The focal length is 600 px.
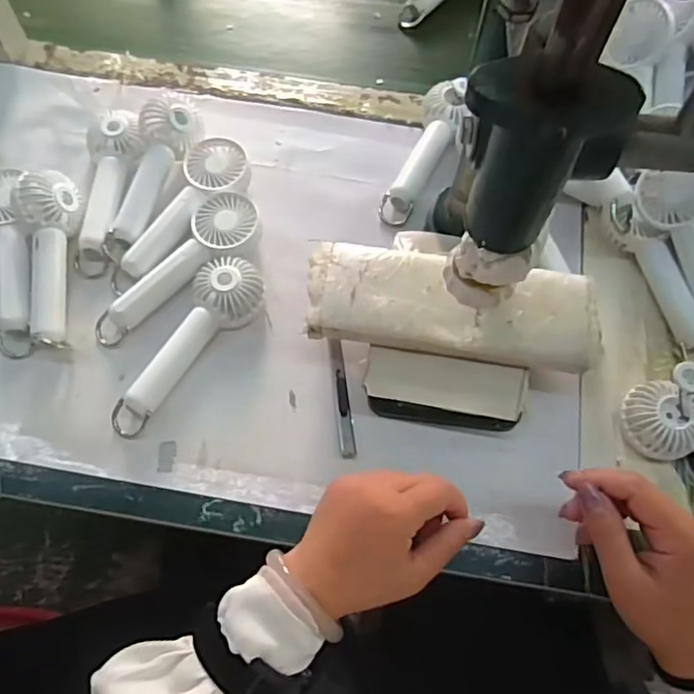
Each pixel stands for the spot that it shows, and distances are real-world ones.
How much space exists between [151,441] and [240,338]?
0.106m

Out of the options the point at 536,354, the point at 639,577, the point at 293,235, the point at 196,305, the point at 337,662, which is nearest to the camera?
the point at 639,577

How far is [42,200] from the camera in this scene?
1.597 feet

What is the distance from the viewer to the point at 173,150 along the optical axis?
0.535 m

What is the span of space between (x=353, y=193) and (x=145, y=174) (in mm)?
187

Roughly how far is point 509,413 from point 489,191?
0.604 ft

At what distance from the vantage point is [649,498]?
1.157 feet

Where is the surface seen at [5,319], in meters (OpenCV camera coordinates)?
(-0.269, -0.022, 0.473)

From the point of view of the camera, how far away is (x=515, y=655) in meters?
0.428

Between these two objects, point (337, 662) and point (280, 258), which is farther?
point (280, 258)

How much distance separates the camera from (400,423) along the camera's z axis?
468 millimetres

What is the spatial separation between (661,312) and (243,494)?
0.370 meters

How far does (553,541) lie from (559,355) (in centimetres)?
13.4

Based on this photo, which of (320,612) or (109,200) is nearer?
(320,612)

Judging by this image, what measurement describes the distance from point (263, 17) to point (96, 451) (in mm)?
509

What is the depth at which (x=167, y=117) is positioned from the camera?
0.528 meters

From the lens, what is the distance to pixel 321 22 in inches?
26.46

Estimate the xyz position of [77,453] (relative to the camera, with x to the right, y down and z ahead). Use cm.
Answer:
(-20.2, 8.0, 45.0)

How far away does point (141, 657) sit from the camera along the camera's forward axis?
366 millimetres

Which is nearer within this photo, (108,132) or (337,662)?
(337,662)

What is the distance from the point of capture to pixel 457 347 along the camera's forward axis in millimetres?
442

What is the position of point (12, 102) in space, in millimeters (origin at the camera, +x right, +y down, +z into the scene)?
(-326, -239, 584)

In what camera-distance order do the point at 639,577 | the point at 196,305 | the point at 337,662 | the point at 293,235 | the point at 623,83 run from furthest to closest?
the point at 293,235 → the point at 196,305 → the point at 337,662 → the point at 639,577 → the point at 623,83
